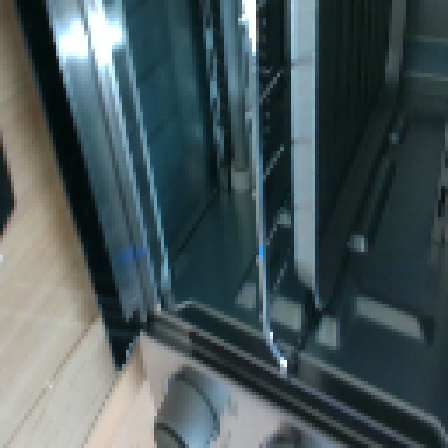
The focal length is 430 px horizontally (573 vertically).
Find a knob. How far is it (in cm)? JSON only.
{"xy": [190, 407], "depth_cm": 23.8}
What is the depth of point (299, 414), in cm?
21.2
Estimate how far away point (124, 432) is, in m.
0.289
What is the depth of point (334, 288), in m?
0.240
